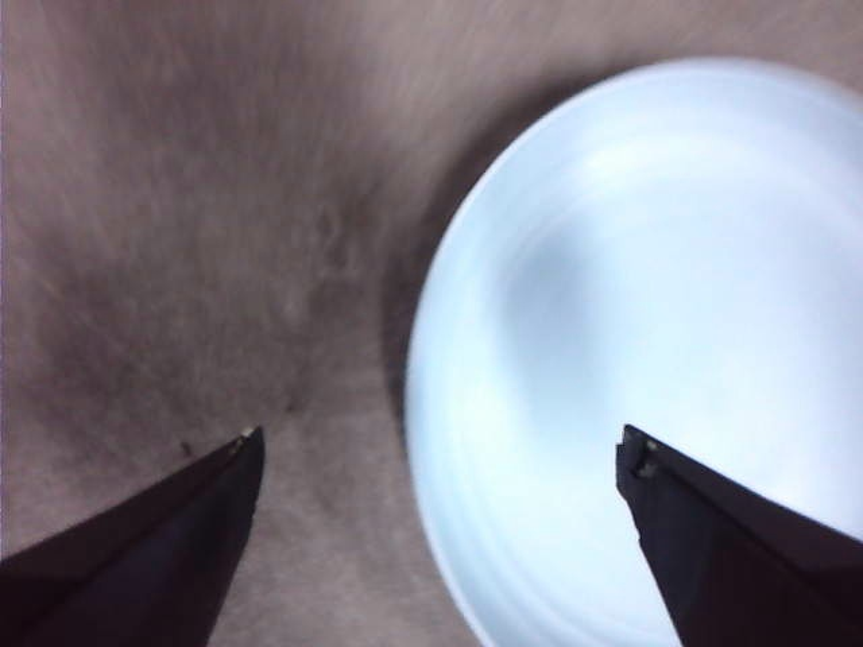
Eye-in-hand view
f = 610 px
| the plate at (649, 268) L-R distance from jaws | right by 6.9 cm |
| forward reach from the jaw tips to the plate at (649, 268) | 8.4 cm |
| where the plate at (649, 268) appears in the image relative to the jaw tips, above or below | above |
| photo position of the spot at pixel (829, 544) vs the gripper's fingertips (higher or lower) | lower |
